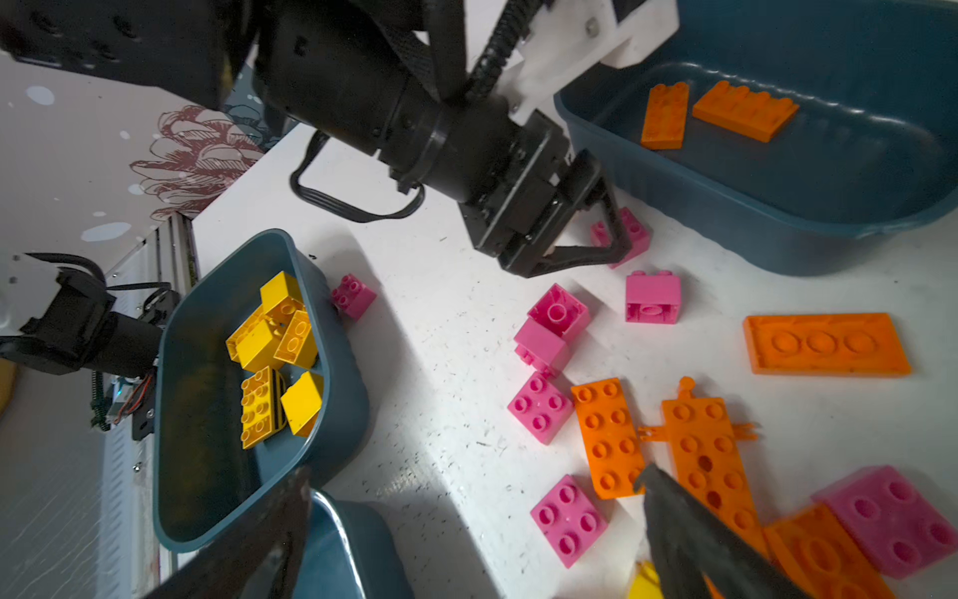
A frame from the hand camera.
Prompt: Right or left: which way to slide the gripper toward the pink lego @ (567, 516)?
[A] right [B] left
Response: [A] right

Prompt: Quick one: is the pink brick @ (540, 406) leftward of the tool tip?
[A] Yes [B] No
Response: [B] No

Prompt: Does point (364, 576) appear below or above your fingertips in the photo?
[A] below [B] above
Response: [A] below

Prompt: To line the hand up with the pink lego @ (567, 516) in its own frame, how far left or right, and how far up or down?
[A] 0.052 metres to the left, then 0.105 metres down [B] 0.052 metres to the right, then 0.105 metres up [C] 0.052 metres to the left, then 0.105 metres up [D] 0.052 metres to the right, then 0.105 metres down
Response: [D] 0.052 metres to the right, then 0.105 metres down

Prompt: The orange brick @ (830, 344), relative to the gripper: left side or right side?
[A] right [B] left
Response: [A] right

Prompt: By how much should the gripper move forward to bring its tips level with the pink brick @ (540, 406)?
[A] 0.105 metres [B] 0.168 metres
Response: [A] 0.105 metres

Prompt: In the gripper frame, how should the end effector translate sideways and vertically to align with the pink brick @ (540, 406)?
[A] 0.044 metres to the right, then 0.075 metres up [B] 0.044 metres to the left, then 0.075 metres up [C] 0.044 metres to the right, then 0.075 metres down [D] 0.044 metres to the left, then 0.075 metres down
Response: [C] 0.044 metres to the right, then 0.075 metres down

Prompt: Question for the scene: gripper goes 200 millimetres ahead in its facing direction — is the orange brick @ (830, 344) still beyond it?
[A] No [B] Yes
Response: [A] No

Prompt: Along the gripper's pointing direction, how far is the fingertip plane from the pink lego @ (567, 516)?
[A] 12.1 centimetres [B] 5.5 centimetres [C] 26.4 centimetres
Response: [B] 5.5 centimetres

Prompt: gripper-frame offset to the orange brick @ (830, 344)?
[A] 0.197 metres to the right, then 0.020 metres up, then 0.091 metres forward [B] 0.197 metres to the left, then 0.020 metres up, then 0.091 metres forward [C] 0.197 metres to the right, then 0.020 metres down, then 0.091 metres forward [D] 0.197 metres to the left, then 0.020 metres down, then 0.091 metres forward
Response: [C] 0.197 metres to the right, then 0.020 metres down, then 0.091 metres forward

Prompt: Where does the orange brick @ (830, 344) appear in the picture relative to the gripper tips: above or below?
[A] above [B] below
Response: [A] above

